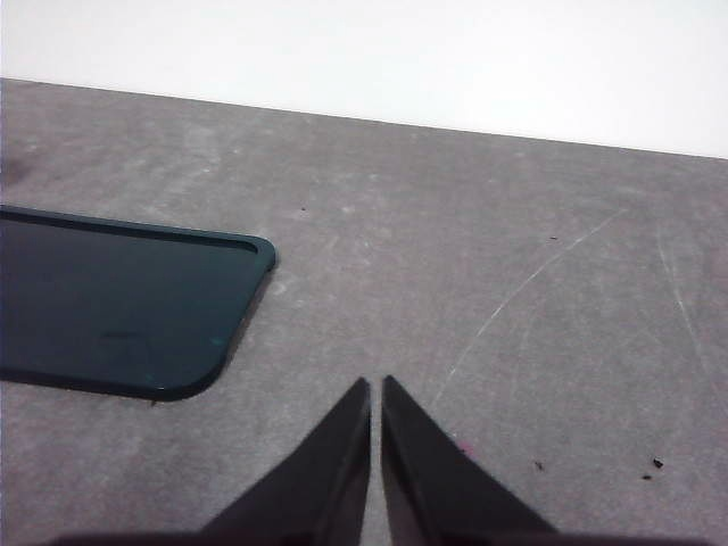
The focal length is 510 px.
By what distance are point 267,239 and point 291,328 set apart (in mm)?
114

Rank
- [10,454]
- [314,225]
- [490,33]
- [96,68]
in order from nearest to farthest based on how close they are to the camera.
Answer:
[10,454] < [314,225] < [490,33] < [96,68]

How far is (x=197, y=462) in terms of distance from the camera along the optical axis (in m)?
0.237

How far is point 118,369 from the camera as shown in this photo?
0.275m

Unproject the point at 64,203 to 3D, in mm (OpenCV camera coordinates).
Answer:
(-259, -57, 432)

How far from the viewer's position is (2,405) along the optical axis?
0.831 feet

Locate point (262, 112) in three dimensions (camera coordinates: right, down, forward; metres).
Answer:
(-0.149, -0.214, 0.690)

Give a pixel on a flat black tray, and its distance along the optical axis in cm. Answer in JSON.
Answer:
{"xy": [113, 302], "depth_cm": 32.4}

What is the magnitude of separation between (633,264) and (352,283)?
9.41 inches

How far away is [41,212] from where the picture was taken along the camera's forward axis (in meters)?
0.405

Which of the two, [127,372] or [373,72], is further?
[373,72]

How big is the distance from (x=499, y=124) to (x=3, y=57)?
0.676 m

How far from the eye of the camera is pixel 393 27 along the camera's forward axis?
24.58 inches

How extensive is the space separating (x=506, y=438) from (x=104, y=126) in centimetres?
55.7

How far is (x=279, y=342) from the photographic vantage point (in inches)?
12.16

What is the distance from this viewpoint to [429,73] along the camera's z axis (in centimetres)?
65.0

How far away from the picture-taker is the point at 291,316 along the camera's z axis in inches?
13.03
